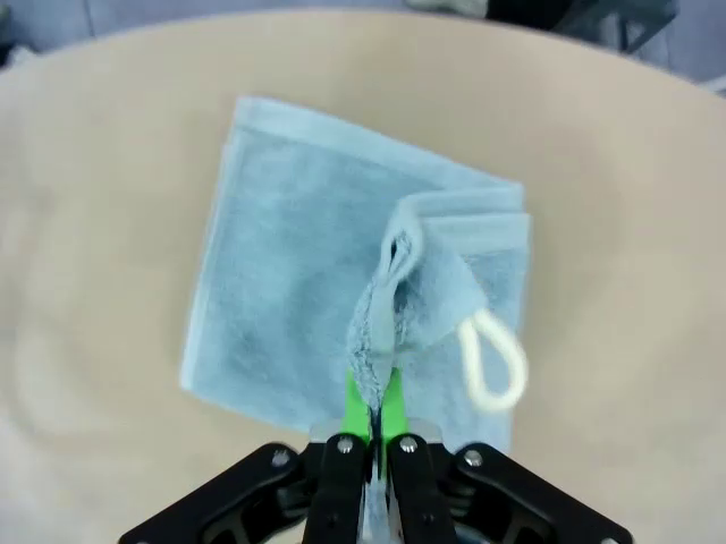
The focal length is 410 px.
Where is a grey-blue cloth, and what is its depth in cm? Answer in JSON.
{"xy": [309, 295], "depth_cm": 24.1}
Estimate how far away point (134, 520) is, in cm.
26.9
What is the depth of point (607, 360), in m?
0.258
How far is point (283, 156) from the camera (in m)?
0.229
